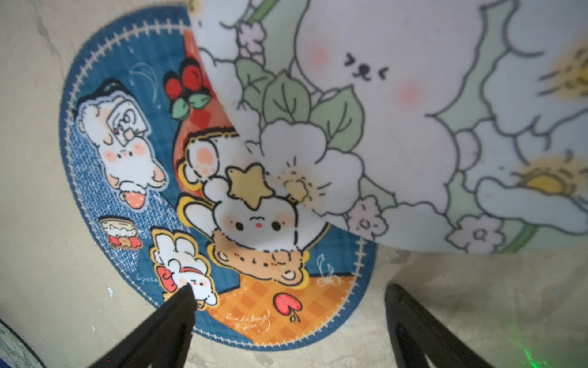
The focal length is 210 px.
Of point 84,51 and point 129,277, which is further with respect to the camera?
point 129,277

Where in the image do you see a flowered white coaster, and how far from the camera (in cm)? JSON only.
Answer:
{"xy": [413, 127], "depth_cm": 6.9}

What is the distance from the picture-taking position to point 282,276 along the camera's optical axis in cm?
10.9

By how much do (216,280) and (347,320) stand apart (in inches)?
3.05

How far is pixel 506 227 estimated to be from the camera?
2.82 inches

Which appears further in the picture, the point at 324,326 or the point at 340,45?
the point at 324,326

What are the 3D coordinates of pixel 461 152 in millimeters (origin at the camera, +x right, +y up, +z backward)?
(56, 9, -68)

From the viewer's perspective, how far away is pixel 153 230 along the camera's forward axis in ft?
0.408

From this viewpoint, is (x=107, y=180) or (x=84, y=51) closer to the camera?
(x=84, y=51)

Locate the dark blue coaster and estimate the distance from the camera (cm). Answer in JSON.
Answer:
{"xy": [127, 191], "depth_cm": 11.9}

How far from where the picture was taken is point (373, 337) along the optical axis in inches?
4.19

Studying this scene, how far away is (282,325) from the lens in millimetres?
123

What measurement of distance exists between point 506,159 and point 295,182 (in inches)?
2.75

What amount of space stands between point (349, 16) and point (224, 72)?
0.154 ft

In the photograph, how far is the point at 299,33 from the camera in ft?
0.223

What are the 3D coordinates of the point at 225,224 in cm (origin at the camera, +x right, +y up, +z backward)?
(-3.4, -2.0, -10.7)

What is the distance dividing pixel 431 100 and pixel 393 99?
11mm

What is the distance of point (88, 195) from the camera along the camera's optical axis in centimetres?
13.0

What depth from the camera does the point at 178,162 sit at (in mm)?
101
